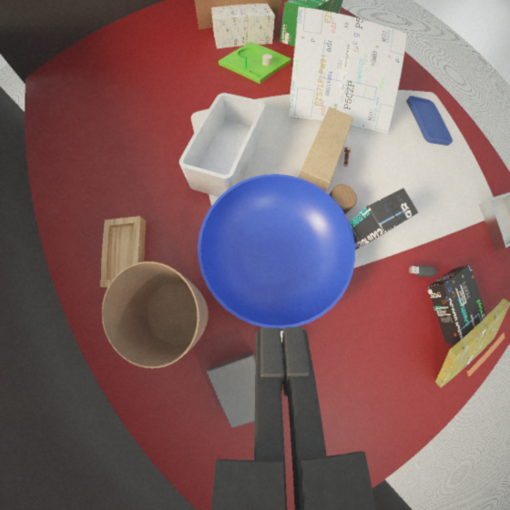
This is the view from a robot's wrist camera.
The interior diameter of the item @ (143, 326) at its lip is 8.5 cm.
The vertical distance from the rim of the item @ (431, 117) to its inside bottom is 0.9 cm.
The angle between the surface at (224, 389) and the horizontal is 0 degrees.
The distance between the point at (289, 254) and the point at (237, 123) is 19.7 cm.
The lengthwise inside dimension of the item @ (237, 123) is 11.1 cm.
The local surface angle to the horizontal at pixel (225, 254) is 34 degrees.
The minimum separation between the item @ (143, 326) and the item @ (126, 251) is 1.3 cm.
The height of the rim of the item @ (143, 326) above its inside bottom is 8.9 cm.
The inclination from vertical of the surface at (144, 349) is 4 degrees.
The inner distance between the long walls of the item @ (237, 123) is 5.4 cm.
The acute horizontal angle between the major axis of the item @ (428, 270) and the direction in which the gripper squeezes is 6 degrees.
